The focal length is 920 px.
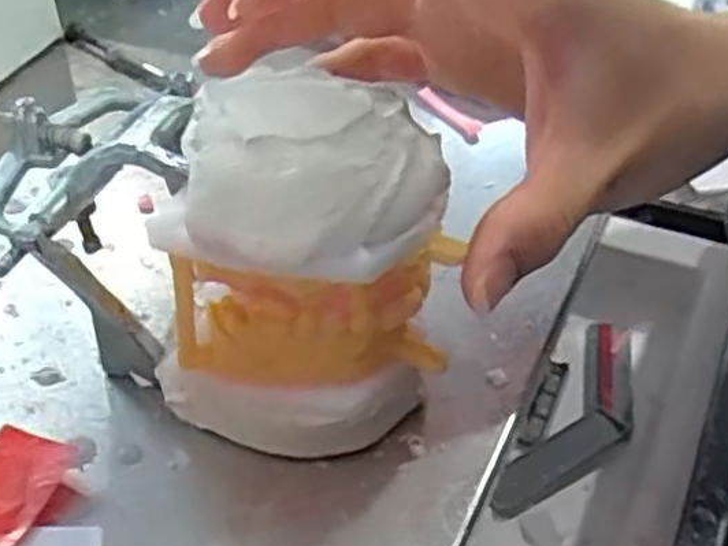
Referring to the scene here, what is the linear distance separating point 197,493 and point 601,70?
153mm

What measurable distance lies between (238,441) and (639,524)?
233 mm

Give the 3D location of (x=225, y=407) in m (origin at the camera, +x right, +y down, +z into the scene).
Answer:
(-0.039, 0.037, 0.250)

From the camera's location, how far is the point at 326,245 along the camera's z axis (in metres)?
0.209

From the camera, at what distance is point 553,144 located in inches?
9.80

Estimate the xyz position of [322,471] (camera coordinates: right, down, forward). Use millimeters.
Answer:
(-12, 55, 253)

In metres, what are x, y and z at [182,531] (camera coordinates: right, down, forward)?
(-0.047, 0.067, 0.234)

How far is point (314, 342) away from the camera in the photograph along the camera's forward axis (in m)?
0.239

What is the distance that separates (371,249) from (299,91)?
48 mm

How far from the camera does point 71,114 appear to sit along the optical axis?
27.4cm

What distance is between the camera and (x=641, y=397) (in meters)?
0.511

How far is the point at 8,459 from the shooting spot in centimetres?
24.2

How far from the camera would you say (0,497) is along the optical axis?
0.765 ft

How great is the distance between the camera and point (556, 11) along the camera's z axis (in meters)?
0.235

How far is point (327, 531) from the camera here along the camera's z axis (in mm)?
239
